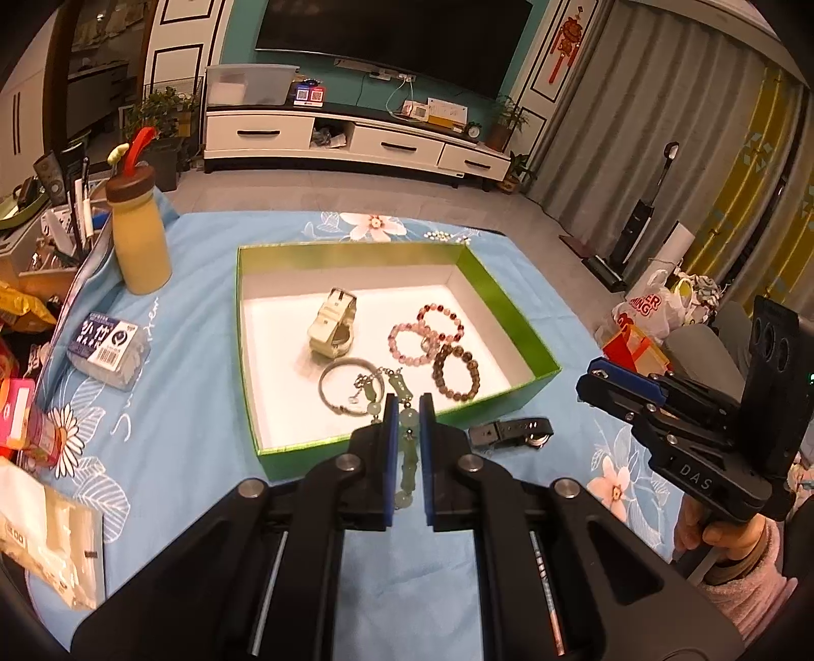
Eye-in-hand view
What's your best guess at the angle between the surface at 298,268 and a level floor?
roughly 89°
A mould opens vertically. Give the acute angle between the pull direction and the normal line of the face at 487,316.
roughly 89°
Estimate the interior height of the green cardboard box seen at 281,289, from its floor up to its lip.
roughly 2.7in
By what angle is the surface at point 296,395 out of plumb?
roughly 89°
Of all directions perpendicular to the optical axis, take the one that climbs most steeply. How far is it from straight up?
roughly 45°
